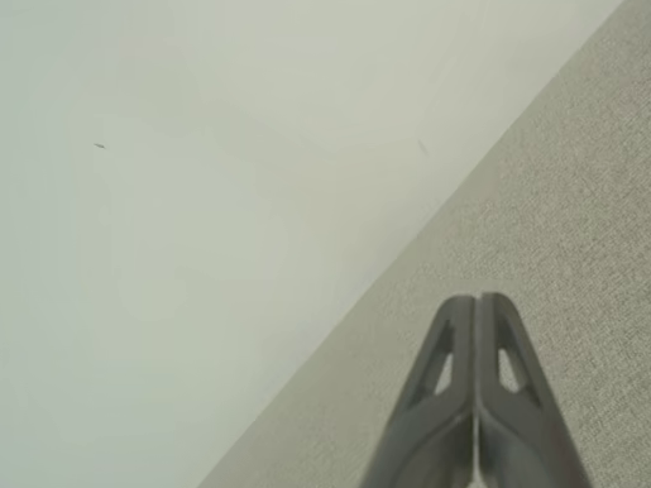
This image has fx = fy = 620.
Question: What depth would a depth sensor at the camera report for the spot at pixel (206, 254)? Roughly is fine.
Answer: 71 centimeters

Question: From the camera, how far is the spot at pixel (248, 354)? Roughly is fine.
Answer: 76 centimeters

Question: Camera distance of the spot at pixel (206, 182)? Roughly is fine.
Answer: 67 centimeters

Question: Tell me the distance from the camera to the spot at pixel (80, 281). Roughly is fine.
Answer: 74 centimeters

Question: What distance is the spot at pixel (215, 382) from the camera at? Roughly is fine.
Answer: 78 centimeters

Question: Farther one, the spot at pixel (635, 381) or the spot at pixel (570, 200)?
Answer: the spot at pixel (570, 200)

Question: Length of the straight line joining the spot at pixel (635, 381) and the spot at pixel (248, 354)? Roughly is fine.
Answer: 59 centimeters

